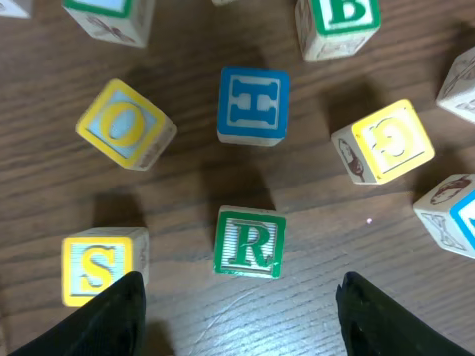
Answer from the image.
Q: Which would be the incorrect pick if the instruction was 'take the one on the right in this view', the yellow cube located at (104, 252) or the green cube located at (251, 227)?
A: the yellow cube
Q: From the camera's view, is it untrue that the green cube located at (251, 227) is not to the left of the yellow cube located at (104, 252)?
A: no
